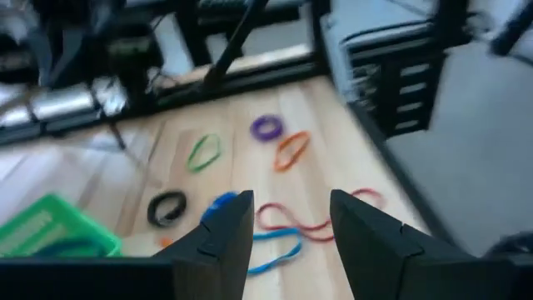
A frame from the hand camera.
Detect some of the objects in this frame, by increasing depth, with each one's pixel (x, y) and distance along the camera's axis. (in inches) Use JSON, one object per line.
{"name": "blue rubber band", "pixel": [295, 251], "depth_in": 10.3}
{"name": "red rubber band", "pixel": [305, 230], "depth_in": 11.0}
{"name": "green plastic basket", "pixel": [51, 219], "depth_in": 11.9}
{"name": "black ring", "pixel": [171, 217], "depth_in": 12.8}
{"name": "orange rubber band", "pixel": [278, 167], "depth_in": 14.2}
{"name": "purple ring", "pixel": [277, 131], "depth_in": 16.3}

